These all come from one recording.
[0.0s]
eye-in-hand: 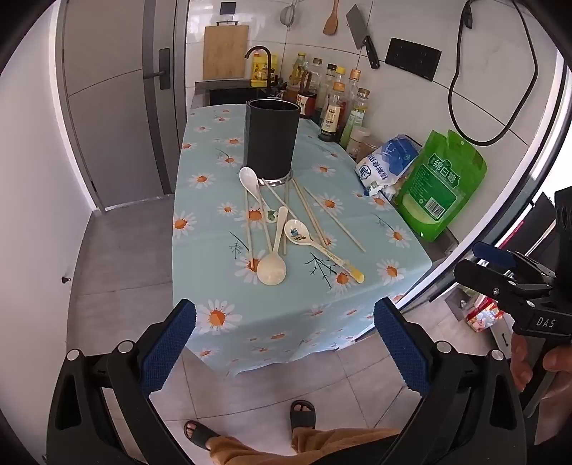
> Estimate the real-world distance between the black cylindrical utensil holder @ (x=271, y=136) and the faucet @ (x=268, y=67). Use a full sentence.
Going straight from the black cylindrical utensil holder @ (x=271, y=136) to the faucet @ (x=268, y=67) covers 97cm.
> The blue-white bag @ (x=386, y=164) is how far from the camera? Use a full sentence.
The distance from the camera to the blue-white bag @ (x=386, y=164) is 47cm.
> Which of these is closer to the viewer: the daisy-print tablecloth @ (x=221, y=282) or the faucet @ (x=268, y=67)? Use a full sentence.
Measured from the camera, the closer of the daisy-print tablecloth @ (x=221, y=282) and the faucet @ (x=268, y=67) is the daisy-print tablecloth.
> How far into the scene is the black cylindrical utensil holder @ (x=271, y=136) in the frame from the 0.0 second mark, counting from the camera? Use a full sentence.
Measured from the camera, the black cylindrical utensil holder @ (x=271, y=136) in the frame from the 0.0 second mark is 37cm away.
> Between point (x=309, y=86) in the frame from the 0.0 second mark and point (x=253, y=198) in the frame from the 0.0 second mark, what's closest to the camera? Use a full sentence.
Between point (x=309, y=86) in the frame from the 0.0 second mark and point (x=253, y=198) in the frame from the 0.0 second mark, the one closer to the camera is point (x=253, y=198) in the frame from the 0.0 second mark.
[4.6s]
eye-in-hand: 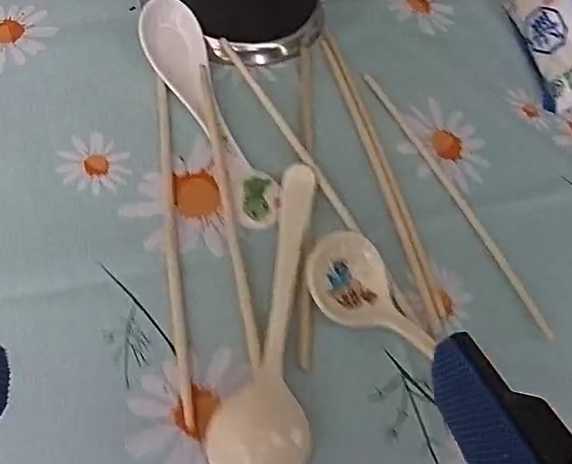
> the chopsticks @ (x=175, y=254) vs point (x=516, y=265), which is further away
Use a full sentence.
Of the chopsticks @ (x=175, y=254) and point (x=516, y=265), the more remote from the camera is point (x=516, y=265).
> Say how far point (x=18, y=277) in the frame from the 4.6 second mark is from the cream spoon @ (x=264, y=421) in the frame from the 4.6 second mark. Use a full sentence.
From point (x=18, y=277) in the frame from the 4.6 second mark to the cream spoon @ (x=264, y=421) in the frame from the 4.6 second mark it is 12cm.
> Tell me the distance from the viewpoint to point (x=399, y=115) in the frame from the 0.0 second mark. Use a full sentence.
Point (x=399, y=115) in the frame from the 0.0 second mark appears at a camera distance of 46cm.
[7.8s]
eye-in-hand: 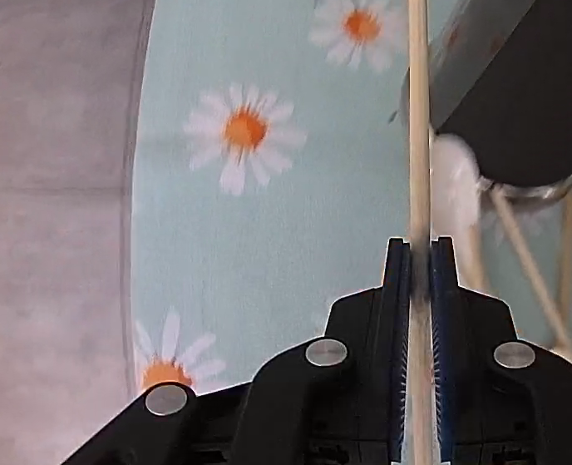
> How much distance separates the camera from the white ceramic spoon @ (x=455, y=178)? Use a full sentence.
Relative to the camera, the white ceramic spoon @ (x=455, y=178) sits at a depth of 24cm.
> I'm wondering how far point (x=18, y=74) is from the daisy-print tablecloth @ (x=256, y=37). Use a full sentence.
distance from the daisy-print tablecloth @ (x=256, y=37) to point (x=18, y=74) is roughly 123cm
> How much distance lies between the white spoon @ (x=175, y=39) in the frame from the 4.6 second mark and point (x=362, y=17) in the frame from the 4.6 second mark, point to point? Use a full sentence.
The Euclidean distance from the white spoon @ (x=175, y=39) in the frame from the 4.6 second mark to point (x=362, y=17) in the frame from the 4.6 second mark measures 14cm.
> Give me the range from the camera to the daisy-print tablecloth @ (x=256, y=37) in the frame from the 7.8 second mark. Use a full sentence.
From where the picture was taken, the daisy-print tablecloth @ (x=256, y=37) in the frame from the 7.8 second mark is about 28cm away.
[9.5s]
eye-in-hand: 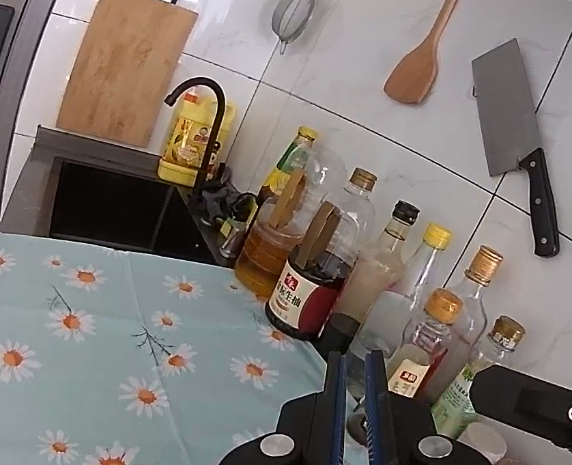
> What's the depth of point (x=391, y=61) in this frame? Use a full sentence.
The distance from the camera to point (x=391, y=61) is 67cm.
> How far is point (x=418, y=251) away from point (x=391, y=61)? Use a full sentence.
As the crow flies, point (x=418, y=251) to point (x=391, y=61) is 37cm.
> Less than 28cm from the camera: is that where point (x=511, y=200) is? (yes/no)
no
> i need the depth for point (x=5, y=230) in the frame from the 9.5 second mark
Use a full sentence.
The depth of point (x=5, y=230) in the frame from the 9.5 second mark is 54cm.
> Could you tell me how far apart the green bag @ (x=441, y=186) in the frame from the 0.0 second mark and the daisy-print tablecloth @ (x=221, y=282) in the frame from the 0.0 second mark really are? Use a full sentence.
The real-world distance between the green bag @ (x=441, y=186) in the frame from the 0.0 second mark and the daisy-print tablecloth @ (x=221, y=282) in the frame from the 0.0 second mark is approximately 44cm.
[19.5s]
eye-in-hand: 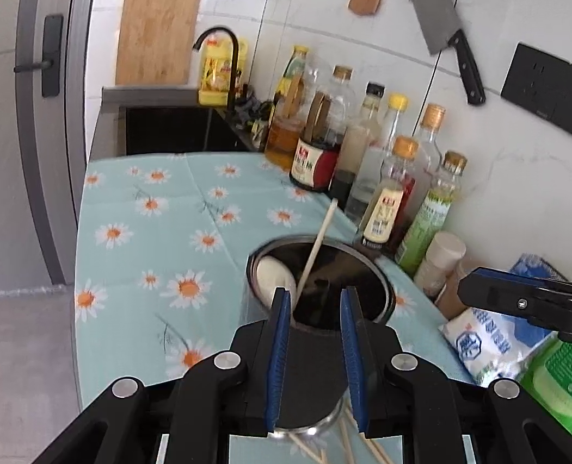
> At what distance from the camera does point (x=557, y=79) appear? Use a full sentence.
From the viewpoint of this photo, point (x=557, y=79) is 29cm away.
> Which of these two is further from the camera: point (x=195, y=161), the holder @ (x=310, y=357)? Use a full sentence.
Of point (x=195, y=161) and the holder @ (x=310, y=357), the one sitting further away is point (x=195, y=161).
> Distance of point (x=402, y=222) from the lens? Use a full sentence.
From where the picture was taken, point (x=402, y=222) is about 52cm away.
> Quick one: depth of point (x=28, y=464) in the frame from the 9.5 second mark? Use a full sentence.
The camera is separated from point (x=28, y=464) in the frame from the 9.5 second mark by 25cm.
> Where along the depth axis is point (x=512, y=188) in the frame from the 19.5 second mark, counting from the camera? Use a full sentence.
From the lens, point (x=512, y=188) in the frame from the 19.5 second mark is about 39cm away.
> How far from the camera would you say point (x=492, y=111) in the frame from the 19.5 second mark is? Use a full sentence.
Seen from the camera, point (x=492, y=111) in the frame from the 19.5 second mark lies at a depth of 39cm.
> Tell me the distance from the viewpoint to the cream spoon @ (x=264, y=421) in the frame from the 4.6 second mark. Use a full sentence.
The photo places the cream spoon @ (x=264, y=421) in the frame from the 4.6 second mark at a depth of 21cm.
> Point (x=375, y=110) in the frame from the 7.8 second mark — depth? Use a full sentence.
The scene depth at point (x=375, y=110) in the frame from the 7.8 second mark is 27cm.
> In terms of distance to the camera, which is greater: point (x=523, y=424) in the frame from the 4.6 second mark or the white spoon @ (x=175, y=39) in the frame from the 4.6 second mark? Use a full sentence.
Of point (x=523, y=424) in the frame from the 4.6 second mark and the white spoon @ (x=175, y=39) in the frame from the 4.6 second mark, the one sitting further away is the white spoon @ (x=175, y=39) in the frame from the 4.6 second mark.
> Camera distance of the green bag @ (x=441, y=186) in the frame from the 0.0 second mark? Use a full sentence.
The camera's distance to the green bag @ (x=441, y=186) in the frame from the 0.0 second mark comes out to 36cm.
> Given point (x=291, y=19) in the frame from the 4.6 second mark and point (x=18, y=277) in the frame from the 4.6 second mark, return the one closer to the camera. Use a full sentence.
From the camera's viewpoint, the closer of point (x=291, y=19) in the frame from the 4.6 second mark and point (x=18, y=277) in the frame from the 4.6 second mark is point (x=18, y=277) in the frame from the 4.6 second mark.
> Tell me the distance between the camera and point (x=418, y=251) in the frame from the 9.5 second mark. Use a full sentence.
The range from the camera to point (x=418, y=251) in the frame from the 9.5 second mark is 49cm.
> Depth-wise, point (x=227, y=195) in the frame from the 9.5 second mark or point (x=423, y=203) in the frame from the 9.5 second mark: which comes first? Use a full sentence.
Comparing point (x=227, y=195) in the frame from the 9.5 second mark and point (x=423, y=203) in the frame from the 9.5 second mark, the smaller distance from the camera belongs to point (x=423, y=203) in the frame from the 9.5 second mark.
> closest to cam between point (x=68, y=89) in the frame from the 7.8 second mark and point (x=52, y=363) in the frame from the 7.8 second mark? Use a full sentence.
Comparing point (x=68, y=89) in the frame from the 7.8 second mark with point (x=52, y=363) in the frame from the 7.8 second mark, the nearer to the camera is point (x=52, y=363) in the frame from the 7.8 second mark.
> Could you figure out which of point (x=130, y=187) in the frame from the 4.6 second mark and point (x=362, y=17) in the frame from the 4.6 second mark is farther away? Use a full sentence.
From the camera's viewpoint, the farther of point (x=130, y=187) in the frame from the 4.6 second mark and point (x=362, y=17) in the frame from the 4.6 second mark is point (x=362, y=17) in the frame from the 4.6 second mark.
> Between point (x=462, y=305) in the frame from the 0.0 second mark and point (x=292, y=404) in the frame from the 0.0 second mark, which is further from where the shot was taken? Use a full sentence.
Of point (x=292, y=404) in the frame from the 0.0 second mark and point (x=462, y=305) in the frame from the 0.0 second mark, the one with the larger depth is point (x=462, y=305) in the frame from the 0.0 second mark.
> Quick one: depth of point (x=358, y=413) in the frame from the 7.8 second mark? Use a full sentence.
The camera is separated from point (x=358, y=413) in the frame from the 7.8 second mark by 8cm.
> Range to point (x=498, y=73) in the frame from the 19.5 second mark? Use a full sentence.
The depth of point (x=498, y=73) in the frame from the 19.5 second mark is 37cm.
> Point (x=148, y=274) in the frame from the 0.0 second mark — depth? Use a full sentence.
In camera coordinates, point (x=148, y=274) in the frame from the 0.0 second mark has a depth of 118cm.
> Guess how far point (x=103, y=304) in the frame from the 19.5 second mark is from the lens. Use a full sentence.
Point (x=103, y=304) in the frame from the 19.5 second mark sits 35cm from the camera.
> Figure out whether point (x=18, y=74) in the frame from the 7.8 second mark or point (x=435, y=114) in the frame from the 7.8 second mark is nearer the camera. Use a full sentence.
Between point (x=435, y=114) in the frame from the 7.8 second mark and point (x=18, y=74) in the frame from the 7.8 second mark, the one more in the foreground is point (x=435, y=114) in the frame from the 7.8 second mark.
